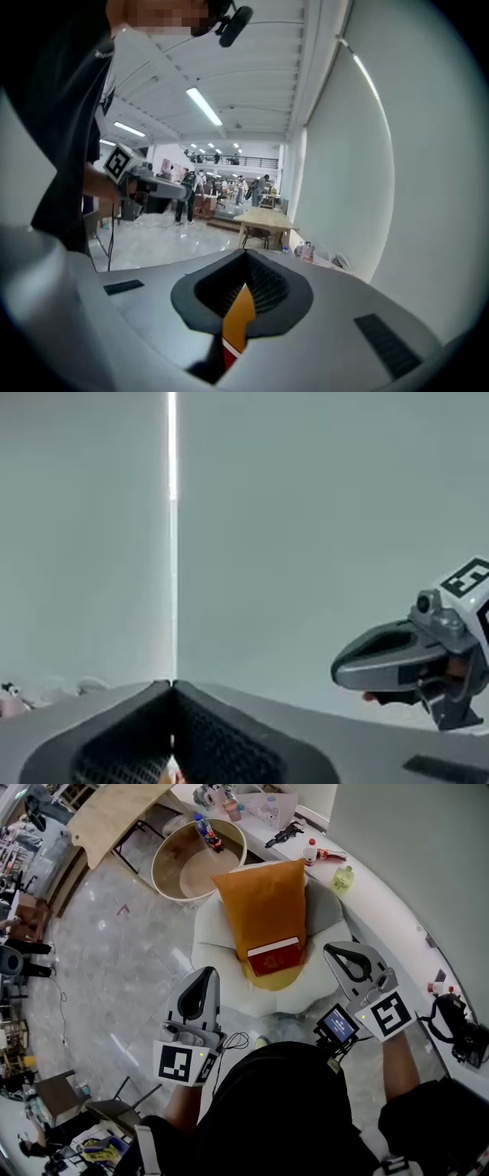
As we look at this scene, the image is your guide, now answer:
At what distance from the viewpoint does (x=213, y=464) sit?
0.889m

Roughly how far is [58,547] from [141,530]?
411mm

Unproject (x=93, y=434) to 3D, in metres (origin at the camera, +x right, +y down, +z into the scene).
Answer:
(-0.636, -0.674, 0.897)

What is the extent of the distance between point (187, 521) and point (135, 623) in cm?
42.7

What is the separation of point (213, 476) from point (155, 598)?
1.619 feet

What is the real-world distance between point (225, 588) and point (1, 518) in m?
1.192

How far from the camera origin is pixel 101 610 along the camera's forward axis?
0.932 m

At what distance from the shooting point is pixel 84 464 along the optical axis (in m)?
0.904

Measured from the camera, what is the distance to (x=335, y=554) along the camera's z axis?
89.1 cm

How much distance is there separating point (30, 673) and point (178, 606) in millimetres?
822

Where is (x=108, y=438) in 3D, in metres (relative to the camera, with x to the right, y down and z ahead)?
(-0.550, -0.637, 0.896)

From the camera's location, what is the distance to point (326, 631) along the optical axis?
0.904 metres

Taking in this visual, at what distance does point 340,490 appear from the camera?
0.880 meters

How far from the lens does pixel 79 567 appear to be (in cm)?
92.6

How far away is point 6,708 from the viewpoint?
744 mm

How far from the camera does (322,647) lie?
90.7cm

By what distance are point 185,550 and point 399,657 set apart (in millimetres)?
784

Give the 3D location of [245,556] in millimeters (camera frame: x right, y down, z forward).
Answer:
(8, -105, 900)
